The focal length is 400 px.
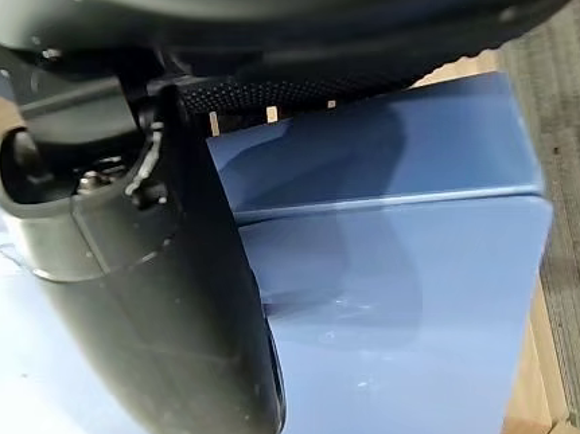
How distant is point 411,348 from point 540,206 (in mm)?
60

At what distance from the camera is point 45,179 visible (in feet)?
0.19

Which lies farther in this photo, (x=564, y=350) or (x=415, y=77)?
(x=564, y=350)

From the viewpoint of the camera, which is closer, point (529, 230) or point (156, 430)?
point (156, 430)

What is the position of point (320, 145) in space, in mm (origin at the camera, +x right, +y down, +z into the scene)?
(8, -18, 106)

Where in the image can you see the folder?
(385,268)

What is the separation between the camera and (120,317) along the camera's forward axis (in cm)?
5.9

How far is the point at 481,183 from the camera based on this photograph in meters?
0.10

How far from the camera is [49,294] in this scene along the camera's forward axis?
0.190 ft

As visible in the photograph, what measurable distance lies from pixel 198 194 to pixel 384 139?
0.06 metres

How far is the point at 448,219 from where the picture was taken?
10.2cm

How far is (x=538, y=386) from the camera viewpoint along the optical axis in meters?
0.66

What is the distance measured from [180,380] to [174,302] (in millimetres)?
17

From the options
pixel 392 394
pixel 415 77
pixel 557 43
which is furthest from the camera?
pixel 557 43

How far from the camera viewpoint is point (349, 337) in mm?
129

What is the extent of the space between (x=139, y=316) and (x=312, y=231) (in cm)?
4.9

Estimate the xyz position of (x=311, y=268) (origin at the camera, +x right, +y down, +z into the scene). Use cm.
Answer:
(0.5, 1.3, 10.7)

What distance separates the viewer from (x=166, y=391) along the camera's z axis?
7.0 centimetres
